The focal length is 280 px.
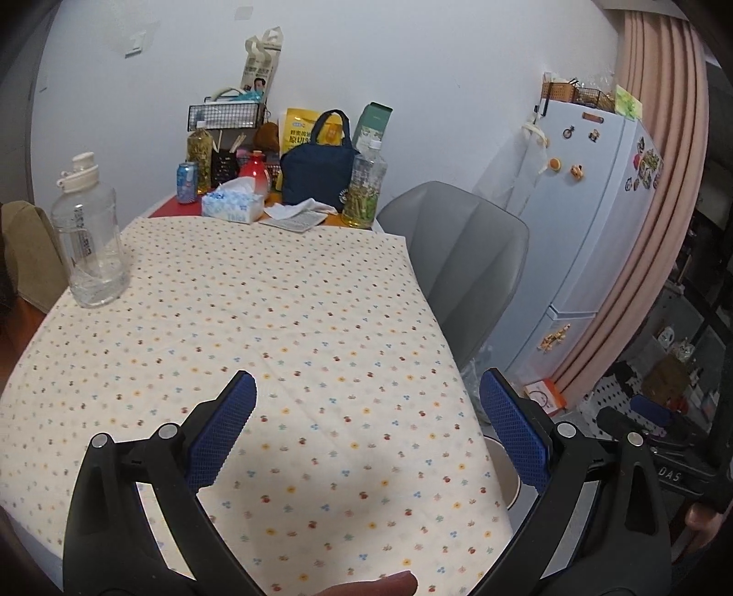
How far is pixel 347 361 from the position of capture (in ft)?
1.144

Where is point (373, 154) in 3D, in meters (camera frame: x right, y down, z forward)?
(0.019, -0.344, 0.637)

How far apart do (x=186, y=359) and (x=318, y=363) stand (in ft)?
0.545

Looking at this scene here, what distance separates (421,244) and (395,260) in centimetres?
25.7

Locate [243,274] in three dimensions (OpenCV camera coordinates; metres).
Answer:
(-0.208, -0.032, 0.447)

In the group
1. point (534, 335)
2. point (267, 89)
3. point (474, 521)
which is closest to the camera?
point (474, 521)

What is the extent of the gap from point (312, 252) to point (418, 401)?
0.363m

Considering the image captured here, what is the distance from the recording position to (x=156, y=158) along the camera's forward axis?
2.629ft

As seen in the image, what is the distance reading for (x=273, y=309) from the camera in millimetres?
394

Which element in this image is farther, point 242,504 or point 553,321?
point 553,321

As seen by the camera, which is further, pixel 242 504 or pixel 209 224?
pixel 209 224

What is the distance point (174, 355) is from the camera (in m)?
0.281

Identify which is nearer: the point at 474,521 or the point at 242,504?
the point at 242,504

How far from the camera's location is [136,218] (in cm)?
51.6

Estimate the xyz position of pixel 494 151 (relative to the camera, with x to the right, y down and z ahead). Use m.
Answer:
(0.579, -0.641, 1.063)

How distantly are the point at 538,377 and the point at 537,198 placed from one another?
36.12 inches

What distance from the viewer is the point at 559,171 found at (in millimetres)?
877

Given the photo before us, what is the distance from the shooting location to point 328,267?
0.526 metres

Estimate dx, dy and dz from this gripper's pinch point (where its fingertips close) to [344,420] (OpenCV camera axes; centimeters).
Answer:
(-2.2, 10.1, 14.8)

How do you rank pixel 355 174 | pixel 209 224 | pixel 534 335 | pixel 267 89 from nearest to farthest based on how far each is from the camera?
1. pixel 209 224
2. pixel 355 174
3. pixel 267 89
4. pixel 534 335

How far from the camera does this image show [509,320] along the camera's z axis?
47.34 inches

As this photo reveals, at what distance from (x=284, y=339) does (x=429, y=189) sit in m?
0.683

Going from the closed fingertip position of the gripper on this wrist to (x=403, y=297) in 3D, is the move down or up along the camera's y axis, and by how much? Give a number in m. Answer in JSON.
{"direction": "up", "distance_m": 0.028}

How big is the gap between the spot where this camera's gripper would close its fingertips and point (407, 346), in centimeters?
27.7

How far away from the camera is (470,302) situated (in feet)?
2.348

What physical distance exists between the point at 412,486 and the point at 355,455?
0.216ft

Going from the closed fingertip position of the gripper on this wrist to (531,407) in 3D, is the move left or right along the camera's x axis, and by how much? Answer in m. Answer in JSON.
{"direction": "right", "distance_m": 0.057}
